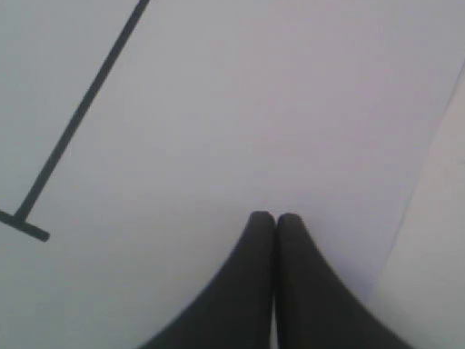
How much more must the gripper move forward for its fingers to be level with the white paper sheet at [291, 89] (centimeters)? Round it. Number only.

4

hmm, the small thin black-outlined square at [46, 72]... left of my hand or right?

left

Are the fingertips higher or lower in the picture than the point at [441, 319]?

Higher.

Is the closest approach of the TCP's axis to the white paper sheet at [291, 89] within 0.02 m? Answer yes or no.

No.

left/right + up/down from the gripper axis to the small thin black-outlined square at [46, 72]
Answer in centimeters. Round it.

left by 7, then up by 5

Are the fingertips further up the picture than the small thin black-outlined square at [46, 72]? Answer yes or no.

No.

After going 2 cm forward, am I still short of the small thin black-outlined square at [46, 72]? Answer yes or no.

Yes.

